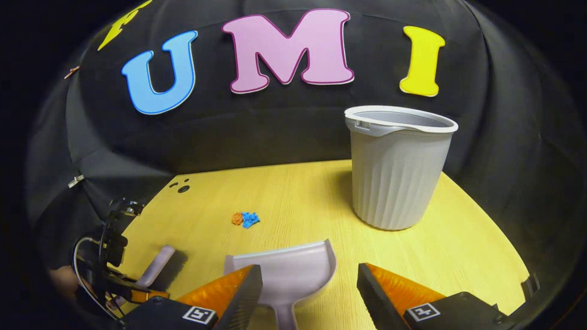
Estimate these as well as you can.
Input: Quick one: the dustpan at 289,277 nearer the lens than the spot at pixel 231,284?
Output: no
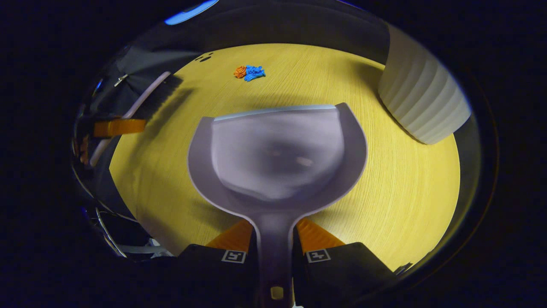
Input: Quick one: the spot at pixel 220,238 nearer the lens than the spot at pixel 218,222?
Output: yes
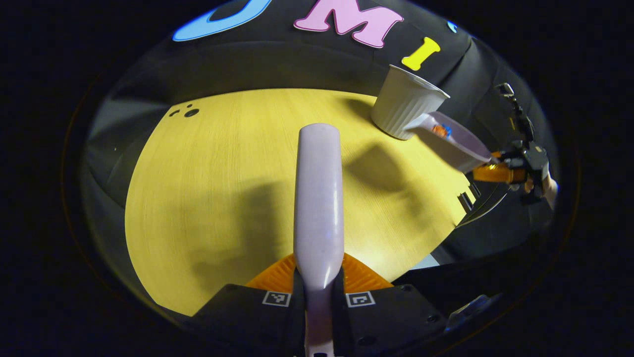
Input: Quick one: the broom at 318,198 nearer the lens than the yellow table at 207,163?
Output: yes
